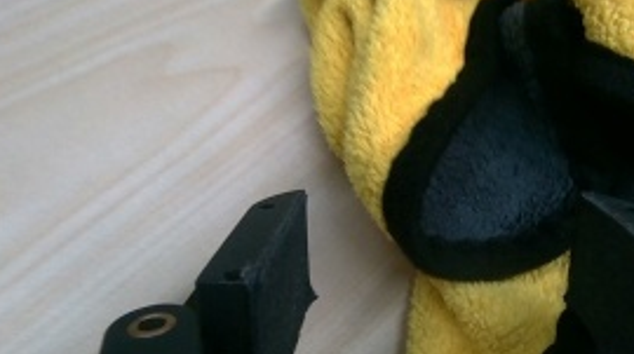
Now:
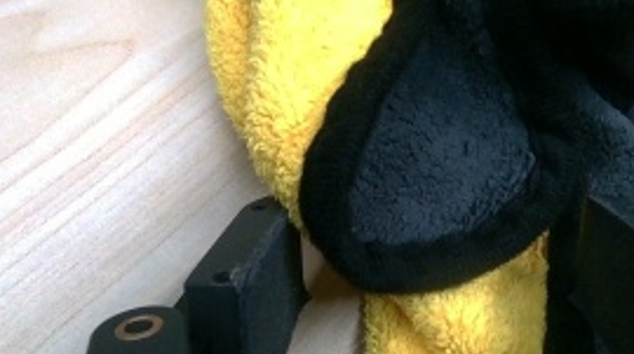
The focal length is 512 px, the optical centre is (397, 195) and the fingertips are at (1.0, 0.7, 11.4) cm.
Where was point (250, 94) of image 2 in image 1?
[353, 112]
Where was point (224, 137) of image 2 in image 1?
[314, 149]
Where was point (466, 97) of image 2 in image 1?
[518, 130]
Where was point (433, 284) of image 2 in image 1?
[480, 275]
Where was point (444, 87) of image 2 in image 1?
[501, 121]
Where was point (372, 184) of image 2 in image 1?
[437, 190]
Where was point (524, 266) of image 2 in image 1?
[559, 263]
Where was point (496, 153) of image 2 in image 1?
[541, 176]
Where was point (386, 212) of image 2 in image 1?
[446, 214]
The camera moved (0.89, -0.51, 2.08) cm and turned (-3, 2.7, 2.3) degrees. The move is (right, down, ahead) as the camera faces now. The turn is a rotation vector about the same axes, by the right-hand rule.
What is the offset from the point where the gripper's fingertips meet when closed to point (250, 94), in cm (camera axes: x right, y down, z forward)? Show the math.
Same point in image 1: (353, 112)
Lens distortion: small
With the camera's turn undone = (353, 112) rotated by (3, -2.7, -2.3) degrees = (324, 86)
Parallax in x = 324 - 250 = 74 px
Pixels from centre = 324 - 397 = -73 px
Depth = (focal length × move right - pixels from centre × move ahead) / parallax = (512 × 0.89 - (-73) × 2.08) / 74 = (455.68 - (-151.84)) / 74 = 607.52 / 74 = 8.2 cm
Right of the camera = (x - centre x) × depth / focal length = (250 - 397) × 8.2 / 512 = -2.4 cm
Down from the camera = (y - centre y) × depth / focal length = (94 - 195) × 8.2 / 512 = -1.6 cm
Offset = (right, down, depth) - fingertips = (-2.4, -1.6, 8.2) - (1.0, 0.7, 11.4) = (-3.4, -2.3, -3.2) cm
Between the fingers? no
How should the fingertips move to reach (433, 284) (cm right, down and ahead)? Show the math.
Same point in image 1: (480, 275)
Lens distortion: small
With the camera's turn undone = (480, 275) rotated by (3, -2.7, -2.3) degrees = (458, 244)
Parallax in y = 244 - 284 = -40 px
Pixels from centre = 244 - 195 = 49 px
Depth = (focal length × move down - pixels from centre × move ahead) / parallax = (512 × (-0.51) - 49 × 2.08) / (-40) = (-261.12 - 101.92) / (-40) = -363.04 / (-40) = 9.1 cm
Right of the camera = (x - centre x) × depth / focal length = (433 - 397) × 9.1 / 512 = 0.6 cm
Down from the camera = (y - centre y) × depth / focal length = (284 - 195) × 9.1 / 512 = 1.6 cm
Offset = (right, down, depth) - fingertips = (0.6, 1.6, 9.1) - (1.0, 0.7, 11.4) = (-0.4, 0.9, -2.3) cm
Between the fingers? yes
